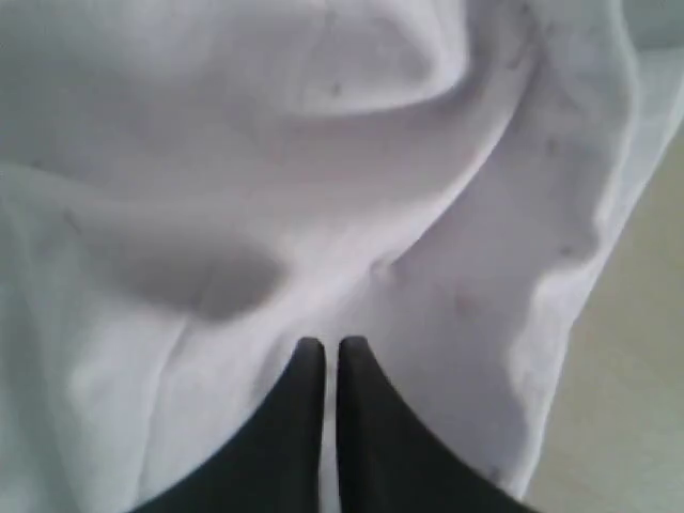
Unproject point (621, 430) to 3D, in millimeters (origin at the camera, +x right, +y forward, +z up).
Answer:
(95, 179, -66)

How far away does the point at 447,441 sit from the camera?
0.175 metres

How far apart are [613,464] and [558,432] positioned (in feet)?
0.078

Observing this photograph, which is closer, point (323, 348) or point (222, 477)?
point (222, 477)

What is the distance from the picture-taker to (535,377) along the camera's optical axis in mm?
173

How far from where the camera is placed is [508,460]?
178 mm

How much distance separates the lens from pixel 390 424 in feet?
0.265

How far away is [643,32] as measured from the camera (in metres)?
0.160

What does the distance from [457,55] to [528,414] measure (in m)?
0.117

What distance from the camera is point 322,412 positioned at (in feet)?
0.276

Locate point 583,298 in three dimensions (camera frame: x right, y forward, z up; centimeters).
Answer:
(7.8, 17.1, -2.1)

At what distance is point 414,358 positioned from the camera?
0.169m

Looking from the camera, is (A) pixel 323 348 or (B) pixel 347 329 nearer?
(A) pixel 323 348

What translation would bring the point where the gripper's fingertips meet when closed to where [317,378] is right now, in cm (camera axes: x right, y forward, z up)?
(-0.3, -2.5, 0.6)

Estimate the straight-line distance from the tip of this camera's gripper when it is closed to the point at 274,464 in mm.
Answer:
52

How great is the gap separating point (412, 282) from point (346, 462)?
86 millimetres

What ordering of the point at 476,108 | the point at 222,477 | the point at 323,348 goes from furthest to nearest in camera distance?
the point at 476,108 > the point at 323,348 > the point at 222,477

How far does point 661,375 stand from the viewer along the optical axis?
177 millimetres

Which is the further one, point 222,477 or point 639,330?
point 639,330

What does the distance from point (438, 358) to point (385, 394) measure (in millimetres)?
84

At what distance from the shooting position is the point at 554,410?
0.177 metres

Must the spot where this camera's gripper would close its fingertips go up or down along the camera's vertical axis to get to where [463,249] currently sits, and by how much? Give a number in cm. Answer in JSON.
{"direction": "up", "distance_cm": 2.7}

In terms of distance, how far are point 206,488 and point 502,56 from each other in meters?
0.141

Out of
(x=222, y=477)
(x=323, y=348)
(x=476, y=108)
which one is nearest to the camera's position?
(x=222, y=477)

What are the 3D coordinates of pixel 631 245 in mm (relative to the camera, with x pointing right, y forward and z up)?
(93, 169, -3)

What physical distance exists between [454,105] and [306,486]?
0.122 meters

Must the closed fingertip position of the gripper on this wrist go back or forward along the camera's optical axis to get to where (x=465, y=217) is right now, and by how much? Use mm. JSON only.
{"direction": "forward", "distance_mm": 44}
